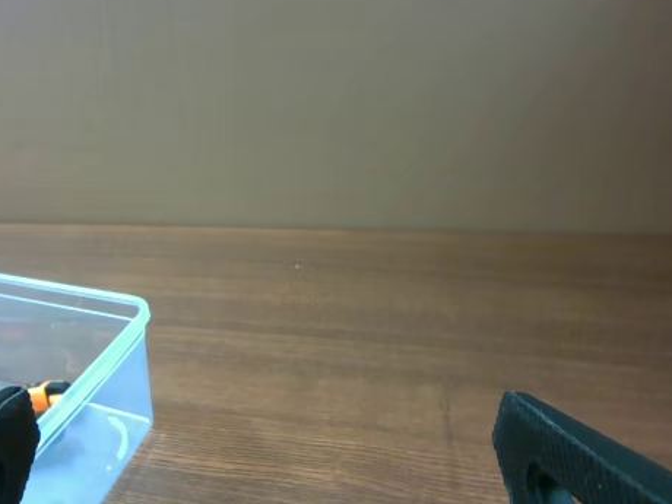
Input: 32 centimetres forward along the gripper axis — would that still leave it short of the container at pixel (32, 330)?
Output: No
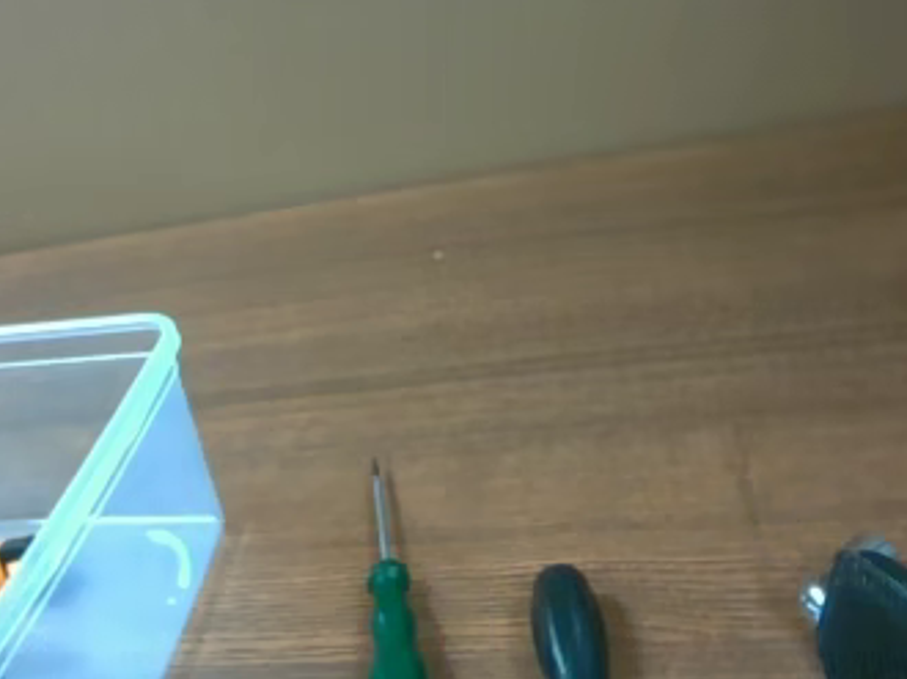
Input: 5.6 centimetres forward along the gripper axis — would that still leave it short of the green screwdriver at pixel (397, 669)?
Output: Yes
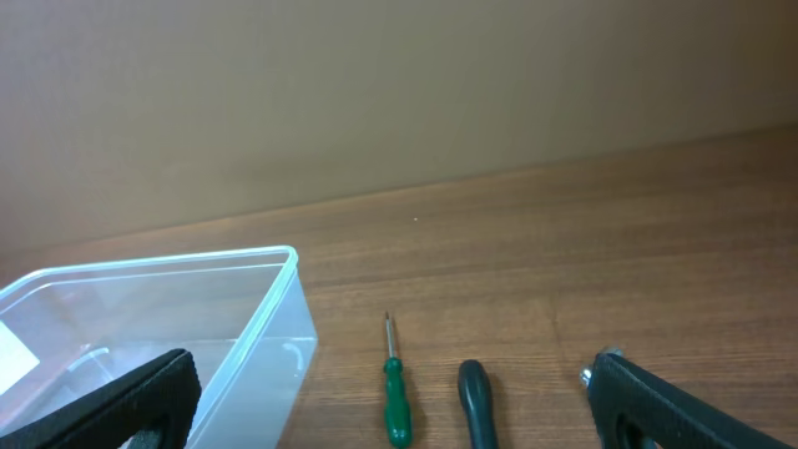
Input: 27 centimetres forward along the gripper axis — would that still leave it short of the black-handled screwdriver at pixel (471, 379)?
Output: No
